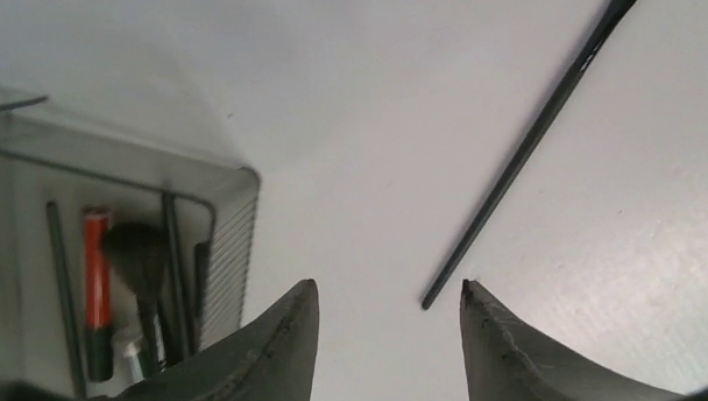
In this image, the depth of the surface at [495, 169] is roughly twenty-one centimetres.
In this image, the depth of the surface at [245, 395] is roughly seven centimetres.
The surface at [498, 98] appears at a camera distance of twenty centimetres.
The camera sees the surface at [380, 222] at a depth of twenty-three centimetres.
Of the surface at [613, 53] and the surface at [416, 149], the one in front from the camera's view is the surface at [613, 53].
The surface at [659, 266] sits twenty-one centimetres from the camera.
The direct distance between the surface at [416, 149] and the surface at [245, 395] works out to sixteen centimetres.
